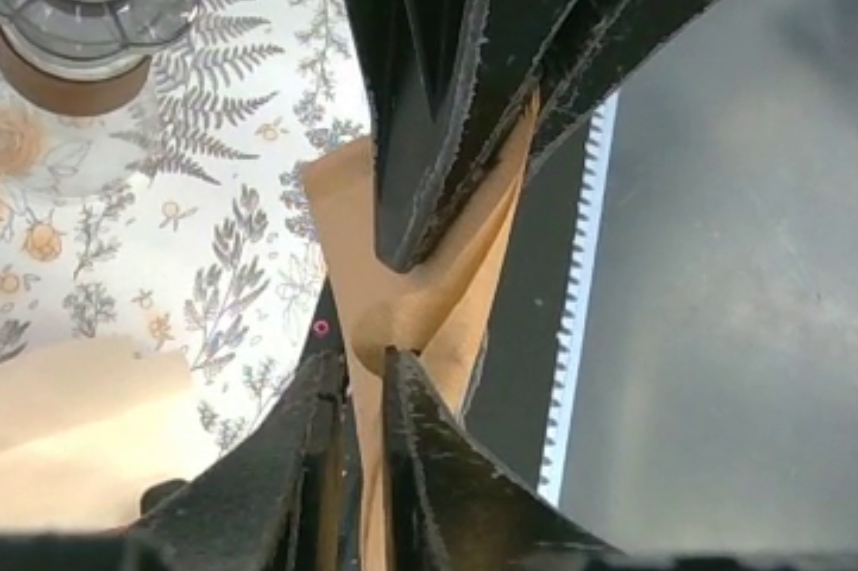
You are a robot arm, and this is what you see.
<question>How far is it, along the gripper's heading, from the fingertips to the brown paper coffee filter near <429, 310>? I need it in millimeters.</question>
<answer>The brown paper coffee filter near <429, 310>: 21 mm.</answer>
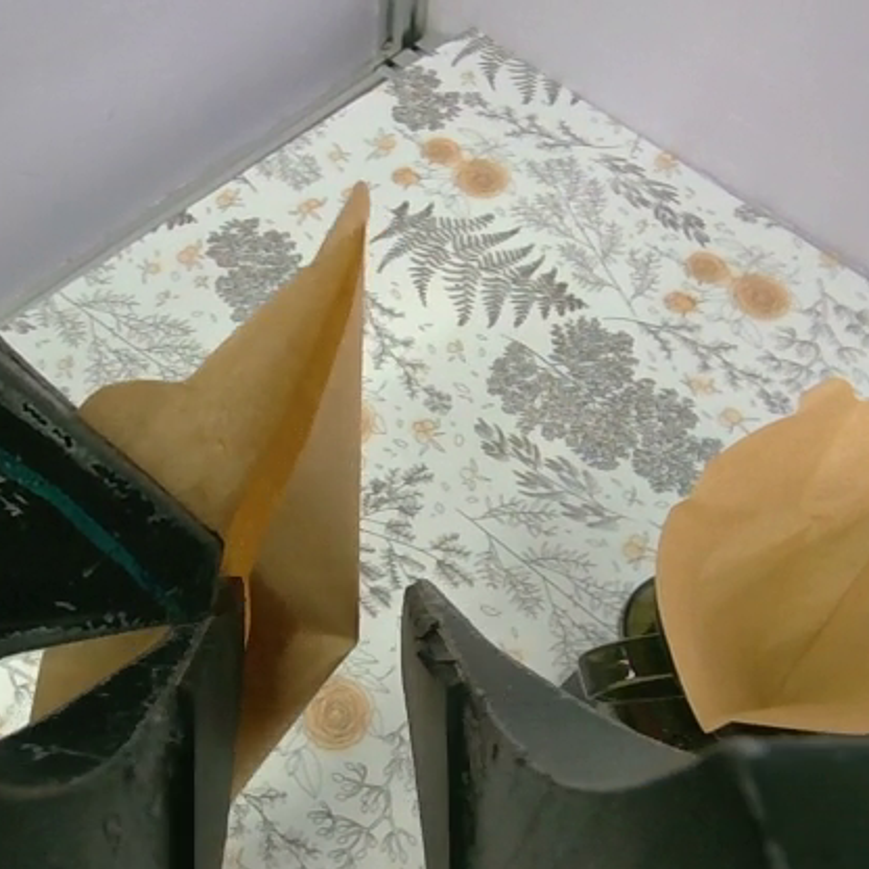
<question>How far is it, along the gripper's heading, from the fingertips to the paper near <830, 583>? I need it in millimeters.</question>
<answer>The paper near <830, 583>: 67 mm.</answer>
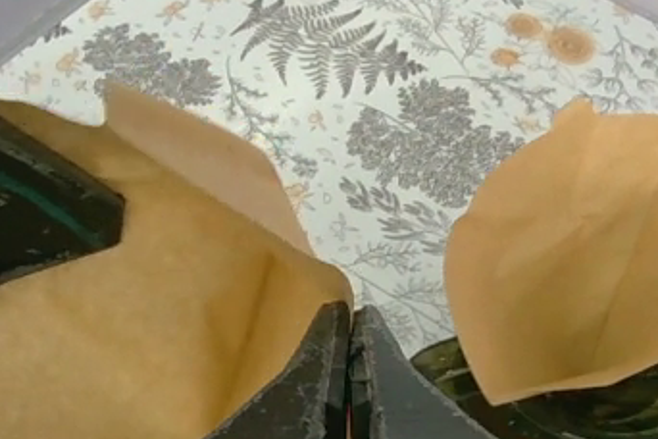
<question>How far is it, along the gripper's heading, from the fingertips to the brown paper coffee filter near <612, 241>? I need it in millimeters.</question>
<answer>The brown paper coffee filter near <612, 241>: 101 mm.</answer>
